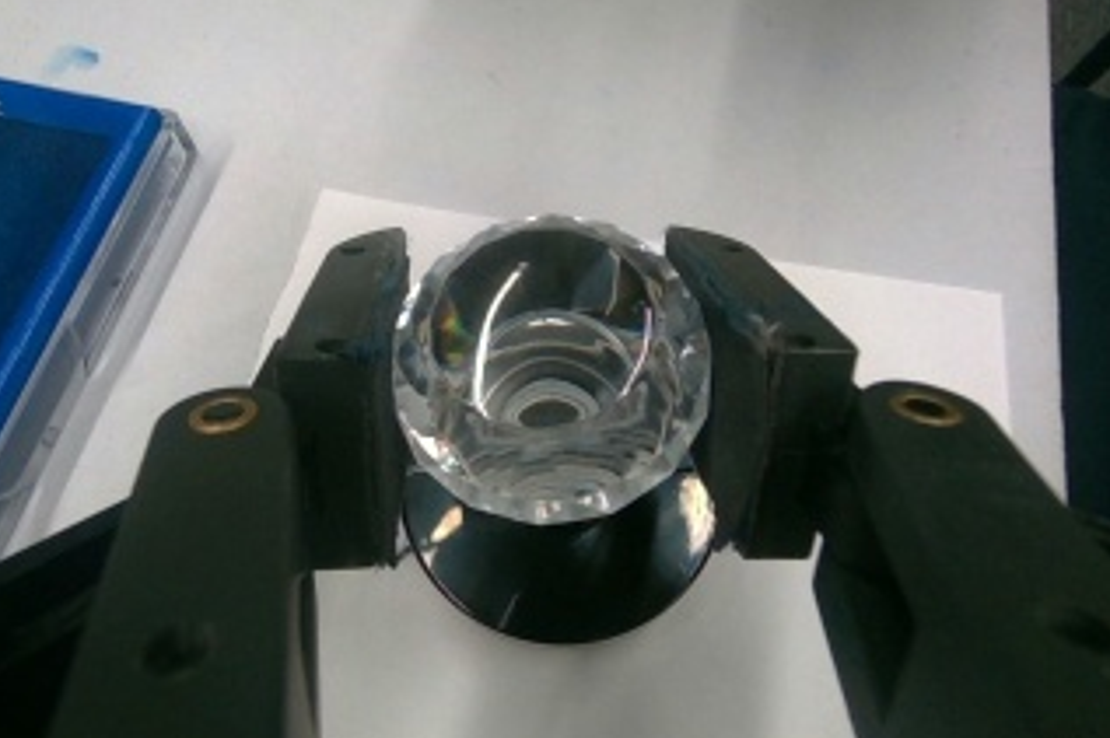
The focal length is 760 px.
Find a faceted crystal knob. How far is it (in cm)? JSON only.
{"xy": [551, 337], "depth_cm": 8.8}
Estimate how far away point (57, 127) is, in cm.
16.0
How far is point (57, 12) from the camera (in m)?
0.192
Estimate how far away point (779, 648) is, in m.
0.129
